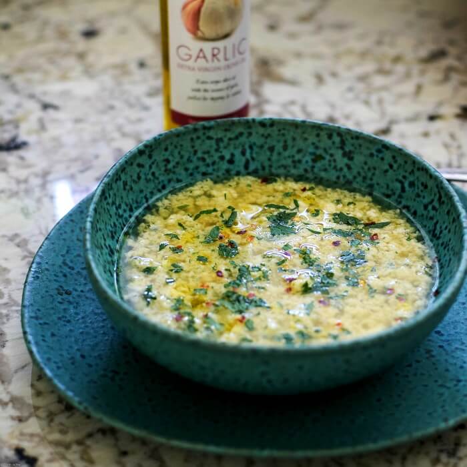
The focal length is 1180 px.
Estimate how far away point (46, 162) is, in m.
0.728
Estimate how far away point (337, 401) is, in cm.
51.0
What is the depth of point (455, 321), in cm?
55.5
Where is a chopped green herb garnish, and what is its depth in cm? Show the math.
Location: (239, 302)
Edge pixels: (218, 300), (267, 304)
Apparent size = √((267 − 218)² + (304 − 300)²) = 49 px
Real size ≈ 2.2 cm
Distance from the camera = focal length × real size / apparent size = 1180 × 2.2 / 49 = 53.0 cm
